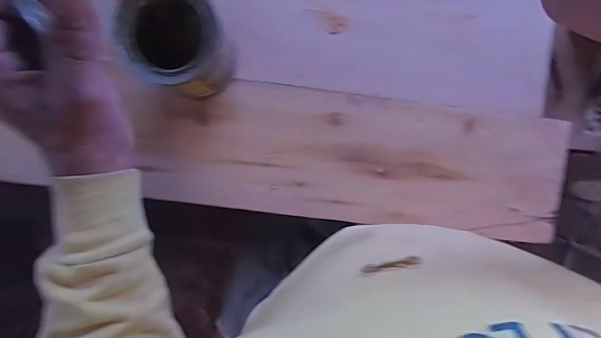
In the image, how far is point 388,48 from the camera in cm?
42.7

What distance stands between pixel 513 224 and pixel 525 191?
39 millimetres

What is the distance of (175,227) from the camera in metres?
1.145

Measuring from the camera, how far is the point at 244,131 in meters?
0.429

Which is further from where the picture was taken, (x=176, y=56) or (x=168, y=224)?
(x=168, y=224)

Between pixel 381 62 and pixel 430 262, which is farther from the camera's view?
pixel 381 62

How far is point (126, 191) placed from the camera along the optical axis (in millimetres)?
285

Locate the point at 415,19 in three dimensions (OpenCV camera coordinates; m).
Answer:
(0.124, -0.161, 0.424)

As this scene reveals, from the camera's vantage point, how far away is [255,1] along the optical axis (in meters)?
0.420

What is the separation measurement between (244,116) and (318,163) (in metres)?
0.096

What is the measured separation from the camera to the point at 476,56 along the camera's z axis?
42.9cm

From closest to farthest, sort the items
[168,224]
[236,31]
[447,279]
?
[447,279]
[236,31]
[168,224]

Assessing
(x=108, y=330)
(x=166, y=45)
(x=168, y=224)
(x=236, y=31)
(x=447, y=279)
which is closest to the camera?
(x=447, y=279)

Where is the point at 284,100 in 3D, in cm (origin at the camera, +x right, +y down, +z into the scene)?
(-1.7, -7.5, 43.1)

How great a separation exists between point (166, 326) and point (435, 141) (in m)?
0.317

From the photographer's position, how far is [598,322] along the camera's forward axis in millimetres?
187

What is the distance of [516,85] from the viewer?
43.2 cm

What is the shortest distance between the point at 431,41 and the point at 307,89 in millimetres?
144

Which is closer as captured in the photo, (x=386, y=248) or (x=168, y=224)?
(x=386, y=248)

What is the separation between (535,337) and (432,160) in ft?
0.899

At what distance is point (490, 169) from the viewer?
432 millimetres

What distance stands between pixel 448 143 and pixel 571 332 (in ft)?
0.912

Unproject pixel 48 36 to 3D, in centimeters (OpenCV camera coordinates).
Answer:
(-14.5, -7.7, 22.7)
